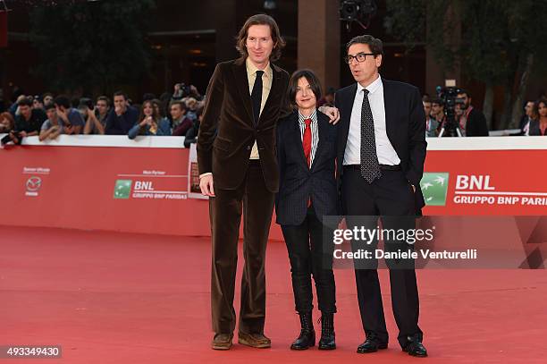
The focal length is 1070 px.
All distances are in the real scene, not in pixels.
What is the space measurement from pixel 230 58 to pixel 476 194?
2581cm

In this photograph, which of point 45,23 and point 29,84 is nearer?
point 45,23

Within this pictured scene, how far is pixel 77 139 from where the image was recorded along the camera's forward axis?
1636cm

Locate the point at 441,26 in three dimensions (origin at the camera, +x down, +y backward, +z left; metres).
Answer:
(-3.69, -25.41, -3.97)

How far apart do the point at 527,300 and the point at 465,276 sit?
1692 millimetres

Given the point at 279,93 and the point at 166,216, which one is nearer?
the point at 279,93

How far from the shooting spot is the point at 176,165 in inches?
606

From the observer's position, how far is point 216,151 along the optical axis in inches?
275

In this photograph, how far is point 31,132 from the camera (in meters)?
17.4

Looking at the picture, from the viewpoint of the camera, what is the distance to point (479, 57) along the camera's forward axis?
80.9 feet

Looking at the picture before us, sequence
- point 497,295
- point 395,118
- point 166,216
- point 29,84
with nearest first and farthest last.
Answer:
point 395,118 → point 497,295 → point 166,216 → point 29,84

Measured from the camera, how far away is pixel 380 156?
6805 mm

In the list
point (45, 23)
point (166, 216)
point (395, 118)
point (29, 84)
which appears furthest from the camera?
point (29, 84)

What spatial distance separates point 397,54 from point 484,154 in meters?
35.5

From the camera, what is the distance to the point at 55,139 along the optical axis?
16.5m

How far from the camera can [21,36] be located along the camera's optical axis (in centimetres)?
4100

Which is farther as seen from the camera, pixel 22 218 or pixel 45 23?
pixel 45 23

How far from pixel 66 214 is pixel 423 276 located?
22.8ft

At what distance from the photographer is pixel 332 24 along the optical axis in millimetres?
29016

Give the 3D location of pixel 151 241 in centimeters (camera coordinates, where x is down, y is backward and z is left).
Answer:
(81, -1479, 168)

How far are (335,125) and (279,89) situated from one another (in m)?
0.44

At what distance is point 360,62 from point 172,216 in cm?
889

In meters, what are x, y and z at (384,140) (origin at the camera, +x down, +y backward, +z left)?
(-0.26, -6.84, -0.71)
